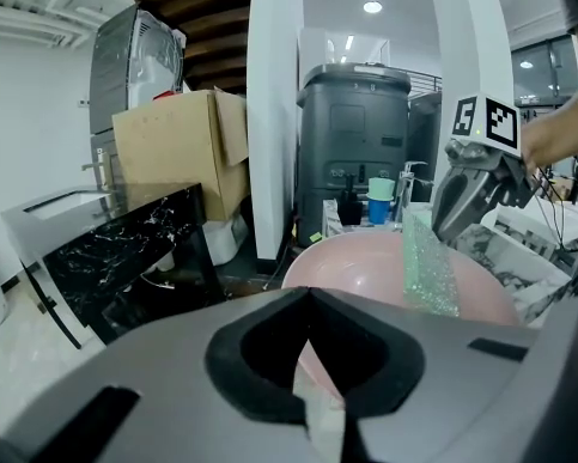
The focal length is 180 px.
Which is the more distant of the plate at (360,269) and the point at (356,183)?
the point at (356,183)

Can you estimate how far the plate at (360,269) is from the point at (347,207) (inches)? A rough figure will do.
~9 inches

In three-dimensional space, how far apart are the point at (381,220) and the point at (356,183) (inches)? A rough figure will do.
~15 inches

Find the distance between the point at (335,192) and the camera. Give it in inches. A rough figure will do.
~32 inches

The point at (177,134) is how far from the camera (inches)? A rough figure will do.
~20 inches

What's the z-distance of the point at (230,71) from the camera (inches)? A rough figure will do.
~62 inches

